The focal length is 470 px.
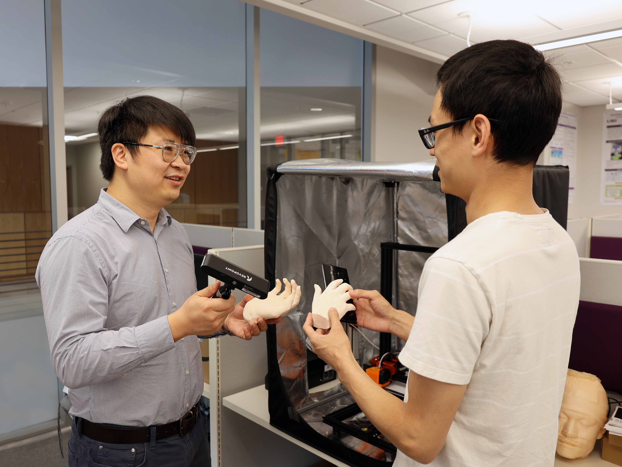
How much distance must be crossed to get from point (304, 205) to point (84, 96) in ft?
6.44

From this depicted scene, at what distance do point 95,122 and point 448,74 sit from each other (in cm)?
265

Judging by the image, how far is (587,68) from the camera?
485 cm

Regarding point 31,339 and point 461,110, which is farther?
point 31,339

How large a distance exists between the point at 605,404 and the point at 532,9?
2.83 m

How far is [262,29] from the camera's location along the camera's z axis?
3.95m

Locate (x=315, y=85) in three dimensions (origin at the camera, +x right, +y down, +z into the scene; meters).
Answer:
(0.04, -1.41, 4.45)

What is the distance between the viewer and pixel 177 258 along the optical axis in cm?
131

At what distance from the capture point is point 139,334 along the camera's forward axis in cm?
101

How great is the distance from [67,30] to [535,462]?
3119 millimetres

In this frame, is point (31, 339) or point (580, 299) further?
point (31, 339)

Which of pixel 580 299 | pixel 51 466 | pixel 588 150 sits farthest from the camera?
pixel 588 150

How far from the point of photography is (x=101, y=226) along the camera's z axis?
1136 mm

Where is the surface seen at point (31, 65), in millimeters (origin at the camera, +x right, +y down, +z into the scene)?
(-1595, -959, 2652)

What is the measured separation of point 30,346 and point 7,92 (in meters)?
1.46

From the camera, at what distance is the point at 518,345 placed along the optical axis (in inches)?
27.5

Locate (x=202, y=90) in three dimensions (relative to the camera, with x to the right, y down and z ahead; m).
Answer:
(-0.84, -1.10, 3.57)

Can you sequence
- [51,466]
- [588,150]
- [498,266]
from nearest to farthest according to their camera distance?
[498,266]
[51,466]
[588,150]

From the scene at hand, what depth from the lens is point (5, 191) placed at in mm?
2638

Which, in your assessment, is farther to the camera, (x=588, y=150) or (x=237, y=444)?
(x=588, y=150)

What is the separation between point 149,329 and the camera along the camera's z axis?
3.32 feet

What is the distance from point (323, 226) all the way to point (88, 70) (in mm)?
2079

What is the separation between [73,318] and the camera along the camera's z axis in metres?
1.00
